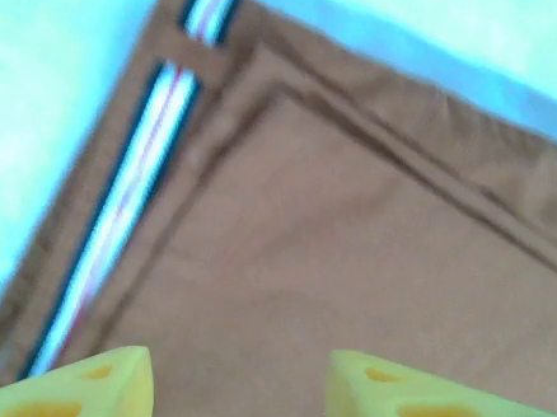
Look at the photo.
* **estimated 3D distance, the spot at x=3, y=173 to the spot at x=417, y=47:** 18.2 centimeters
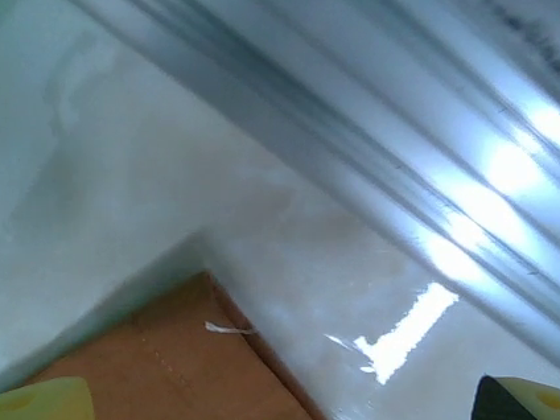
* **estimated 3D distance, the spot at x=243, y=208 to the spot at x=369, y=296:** 3.9 centimeters
